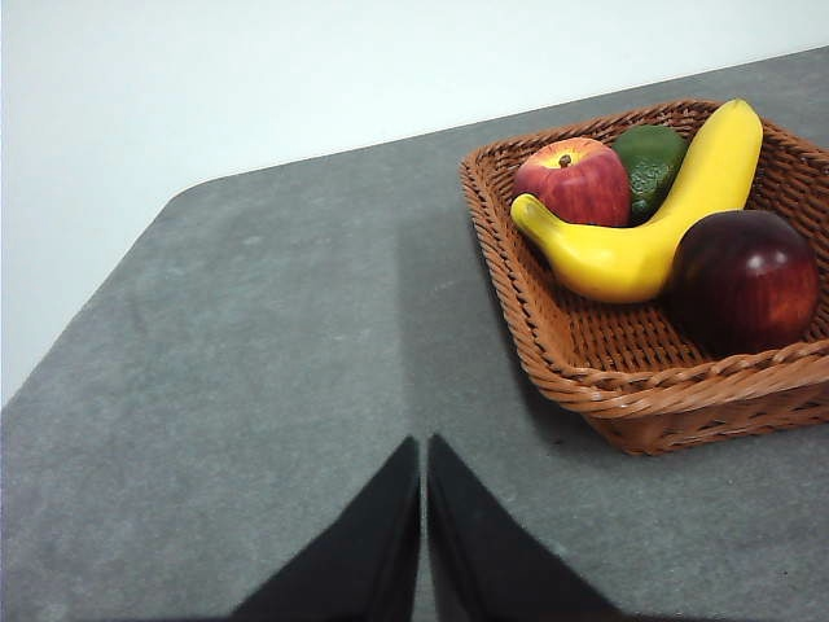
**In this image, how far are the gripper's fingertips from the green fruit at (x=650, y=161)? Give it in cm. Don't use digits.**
Thirty-one centimetres

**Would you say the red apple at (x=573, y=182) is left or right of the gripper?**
Right

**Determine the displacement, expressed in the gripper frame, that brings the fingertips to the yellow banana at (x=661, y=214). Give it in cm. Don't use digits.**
Thirteen centimetres to the right, then one centimetre up, then twenty-one centimetres forward

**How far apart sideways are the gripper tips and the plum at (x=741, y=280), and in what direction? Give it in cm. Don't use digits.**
Thirteen centimetres to the right

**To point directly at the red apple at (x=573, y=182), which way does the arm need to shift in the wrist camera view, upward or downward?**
Up

